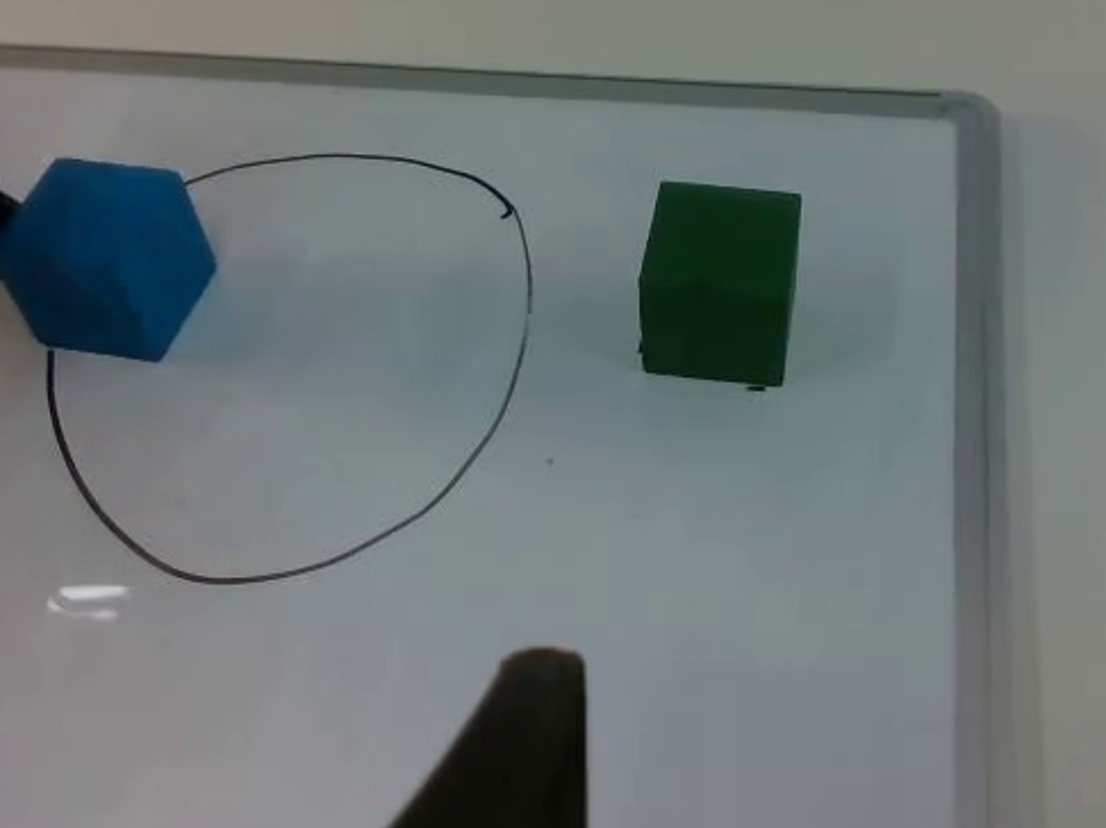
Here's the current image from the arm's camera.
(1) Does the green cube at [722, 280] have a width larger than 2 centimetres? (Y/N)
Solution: Y
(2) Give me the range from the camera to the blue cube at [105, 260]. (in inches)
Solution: Roughly 18.2 inches
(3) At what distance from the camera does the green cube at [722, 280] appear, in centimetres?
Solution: Roughly 44.5 centimetres
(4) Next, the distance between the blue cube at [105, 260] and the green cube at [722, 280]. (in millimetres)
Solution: Roughly 204 millimetres
